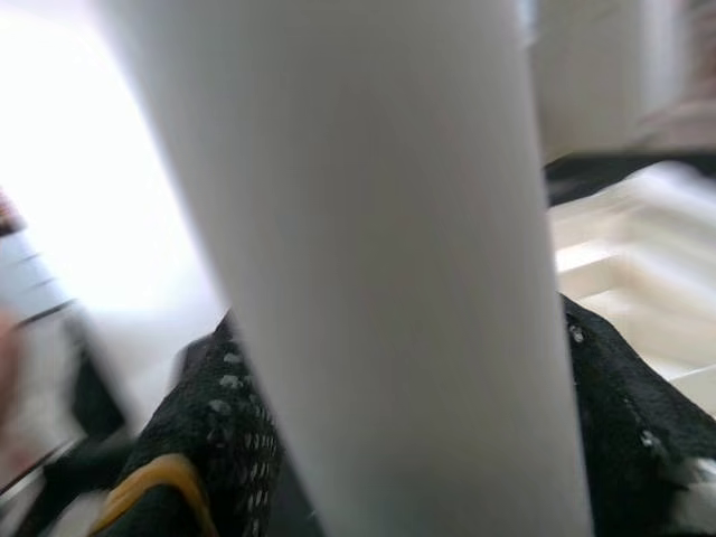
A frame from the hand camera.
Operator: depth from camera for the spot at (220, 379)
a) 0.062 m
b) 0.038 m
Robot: a) 0.062 m
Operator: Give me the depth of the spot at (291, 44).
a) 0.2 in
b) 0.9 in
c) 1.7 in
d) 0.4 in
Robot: c) 1.7 in
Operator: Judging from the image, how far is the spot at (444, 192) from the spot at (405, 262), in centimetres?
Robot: 0.8 cm
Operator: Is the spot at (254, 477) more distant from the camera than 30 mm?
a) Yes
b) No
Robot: a) Yes
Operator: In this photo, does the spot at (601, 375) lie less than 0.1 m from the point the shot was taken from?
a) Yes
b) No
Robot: a) Yes
